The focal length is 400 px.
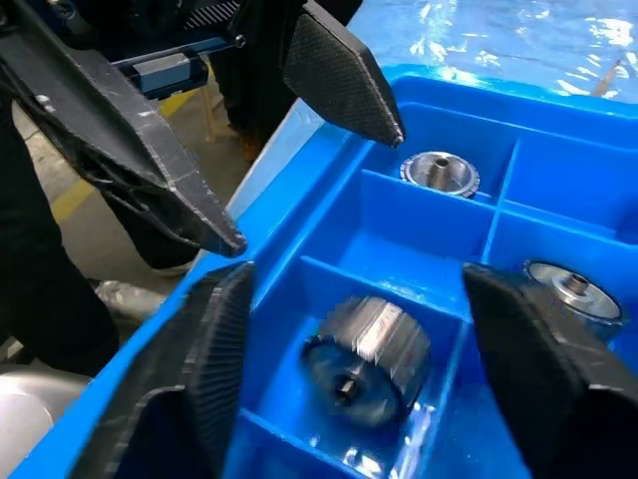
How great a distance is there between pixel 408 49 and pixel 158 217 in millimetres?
324

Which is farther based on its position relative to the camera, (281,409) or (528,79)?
(528,79)

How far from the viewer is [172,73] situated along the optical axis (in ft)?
0.378

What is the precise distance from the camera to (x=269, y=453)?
0.111 metres

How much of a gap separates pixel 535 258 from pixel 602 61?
0.283 meters

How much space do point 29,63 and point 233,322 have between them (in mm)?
74

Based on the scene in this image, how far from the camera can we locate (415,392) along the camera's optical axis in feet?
0.370

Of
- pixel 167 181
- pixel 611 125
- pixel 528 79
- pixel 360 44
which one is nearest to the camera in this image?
pixel 167 181

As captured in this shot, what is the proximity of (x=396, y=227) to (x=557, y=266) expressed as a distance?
0.065 meters

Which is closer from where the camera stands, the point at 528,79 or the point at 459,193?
the point at 459,193

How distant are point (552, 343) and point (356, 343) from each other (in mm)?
54

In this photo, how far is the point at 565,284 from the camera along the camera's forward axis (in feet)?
0.454

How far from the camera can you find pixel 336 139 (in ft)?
0.511

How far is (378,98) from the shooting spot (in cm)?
11.5

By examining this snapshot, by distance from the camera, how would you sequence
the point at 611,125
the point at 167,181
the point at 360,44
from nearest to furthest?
the point at 167,181, the point at 360,44, the point at 611,125

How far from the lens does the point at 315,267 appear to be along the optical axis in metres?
0.133

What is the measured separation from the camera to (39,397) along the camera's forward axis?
10.57 inches

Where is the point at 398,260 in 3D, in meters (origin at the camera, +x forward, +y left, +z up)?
(0.175, -0.040, -0.010)

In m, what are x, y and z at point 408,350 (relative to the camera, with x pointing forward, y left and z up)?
(0.114, -0.029, -0.033)

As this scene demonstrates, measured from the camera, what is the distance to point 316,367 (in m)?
0.120

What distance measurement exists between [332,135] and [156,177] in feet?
0.298

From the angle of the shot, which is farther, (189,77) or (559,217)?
(559,217)

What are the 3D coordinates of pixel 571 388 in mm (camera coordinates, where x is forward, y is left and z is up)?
(62, -42, -24)
